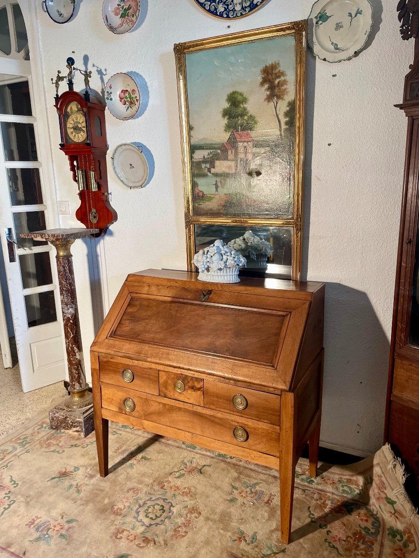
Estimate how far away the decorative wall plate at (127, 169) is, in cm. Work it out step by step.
Endpoints: (129, 143), (129, 189)
Physical size ~ 31.2 cm
Apparent size = 189 - 143 = 46 px
Focal length ~ 400 px
Distance from the camera = focal length * physical size / apparent size = 400 * 31.2 / 46 = 271.3 cm
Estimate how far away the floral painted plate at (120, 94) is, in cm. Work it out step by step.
Endpoints: (122, 73), (122, 120)
Physical size ~ 30.9 cm
Apparent size = 120 - 73 = 47 px
Distance from the camera = focal length * physical size / apparent size = 400 * 30.9 / 47 = 263.0 cm
